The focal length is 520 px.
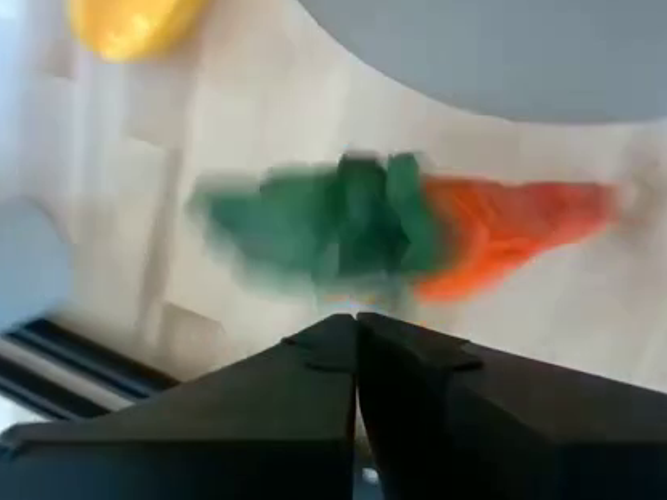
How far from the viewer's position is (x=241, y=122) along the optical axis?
1.060 feet

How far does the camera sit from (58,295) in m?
0.366

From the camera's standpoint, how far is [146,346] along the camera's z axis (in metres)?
0.372

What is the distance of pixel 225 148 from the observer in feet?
1.078

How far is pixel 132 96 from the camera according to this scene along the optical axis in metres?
0.338

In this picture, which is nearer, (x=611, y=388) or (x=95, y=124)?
(x=611, y=388)

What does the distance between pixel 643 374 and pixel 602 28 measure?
0.600 ft

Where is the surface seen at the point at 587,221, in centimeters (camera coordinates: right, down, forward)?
(12.2, -1.4, 25.7)

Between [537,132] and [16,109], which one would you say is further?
[16,109]

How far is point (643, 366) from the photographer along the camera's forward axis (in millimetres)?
290

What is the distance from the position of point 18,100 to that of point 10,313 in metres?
0.155

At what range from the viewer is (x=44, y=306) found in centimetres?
35.6

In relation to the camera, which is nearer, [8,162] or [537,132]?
[537,132]

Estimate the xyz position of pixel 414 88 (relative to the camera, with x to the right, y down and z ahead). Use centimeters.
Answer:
(4.4, -8.9, 29.1)

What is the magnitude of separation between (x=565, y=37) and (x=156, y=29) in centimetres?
21.3

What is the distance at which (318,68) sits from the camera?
0.304 metres

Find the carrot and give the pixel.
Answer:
[428,225]

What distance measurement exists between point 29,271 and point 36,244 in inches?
0.85
